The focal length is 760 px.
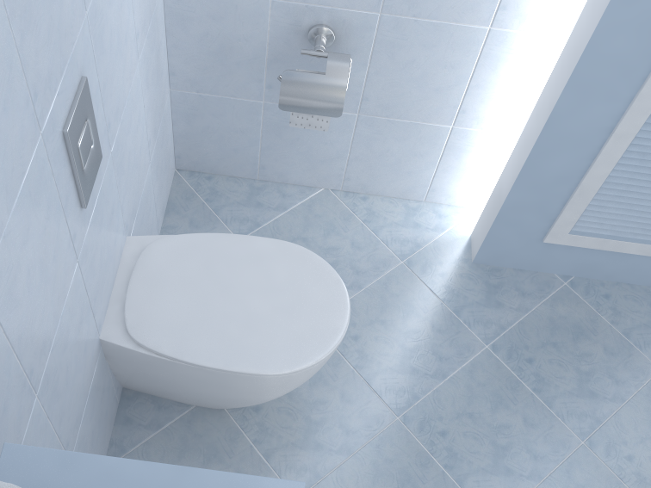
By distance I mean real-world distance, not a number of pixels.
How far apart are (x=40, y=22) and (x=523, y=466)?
152 centimetres

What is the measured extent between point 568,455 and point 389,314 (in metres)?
0.57

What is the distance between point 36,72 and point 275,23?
2.99ft

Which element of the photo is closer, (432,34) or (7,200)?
(7,200)

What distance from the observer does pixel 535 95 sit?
1.94 metres

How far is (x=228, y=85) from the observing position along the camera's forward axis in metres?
1.99

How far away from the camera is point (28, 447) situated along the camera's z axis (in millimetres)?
878

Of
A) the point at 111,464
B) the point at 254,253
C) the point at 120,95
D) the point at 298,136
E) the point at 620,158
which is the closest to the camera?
the point at 111,464

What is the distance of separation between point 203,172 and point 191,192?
0.27ft

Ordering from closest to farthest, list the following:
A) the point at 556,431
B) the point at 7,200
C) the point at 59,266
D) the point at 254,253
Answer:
the point at 7,200
the point at 59,266
the point at 254,253
the point at 556,431

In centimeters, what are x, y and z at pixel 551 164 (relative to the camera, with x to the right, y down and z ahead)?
(54, -19, 185)

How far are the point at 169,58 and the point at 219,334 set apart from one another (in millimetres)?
763

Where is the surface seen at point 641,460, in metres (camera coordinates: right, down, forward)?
(0.79, 0.54, 1.96)

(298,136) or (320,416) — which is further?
(298,136)

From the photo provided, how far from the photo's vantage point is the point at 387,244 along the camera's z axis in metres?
2.23

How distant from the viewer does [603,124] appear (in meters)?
1.73

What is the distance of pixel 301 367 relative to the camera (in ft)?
5.13

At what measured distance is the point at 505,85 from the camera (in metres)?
1.92

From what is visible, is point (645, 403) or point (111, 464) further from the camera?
point (645, 403)

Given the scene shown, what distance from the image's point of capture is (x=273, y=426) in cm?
188

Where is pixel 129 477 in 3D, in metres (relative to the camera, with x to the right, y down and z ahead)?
(-0.23, 0.27, 0.87)

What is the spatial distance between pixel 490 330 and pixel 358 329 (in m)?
0.36

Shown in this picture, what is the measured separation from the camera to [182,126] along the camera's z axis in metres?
2.13
